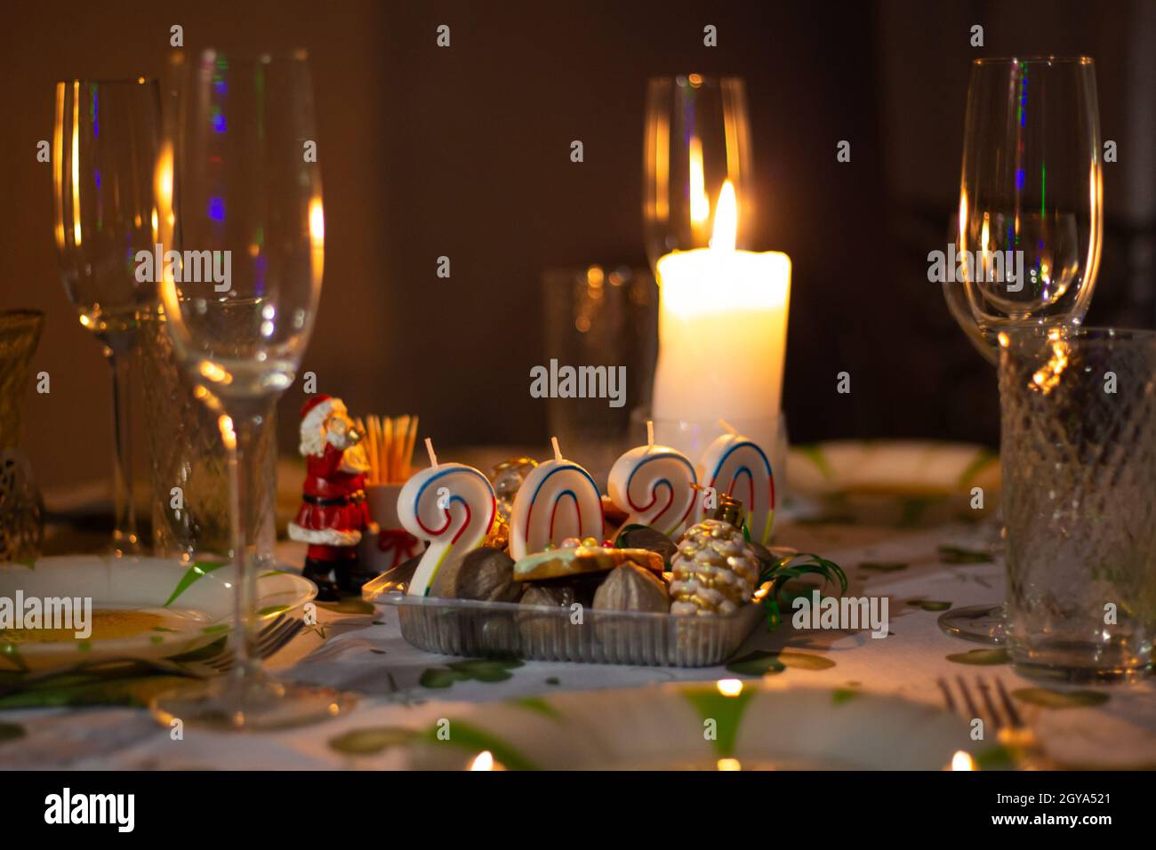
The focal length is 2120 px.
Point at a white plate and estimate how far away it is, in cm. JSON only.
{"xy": [700, 731], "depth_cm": 71.0}
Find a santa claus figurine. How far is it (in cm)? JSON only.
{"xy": [331, 497], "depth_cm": 85.5}
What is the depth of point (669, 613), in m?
0.74
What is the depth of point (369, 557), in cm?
88.1
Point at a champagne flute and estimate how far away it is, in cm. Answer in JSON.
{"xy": [244, 314], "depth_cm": 67.4}
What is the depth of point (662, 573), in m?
0.77
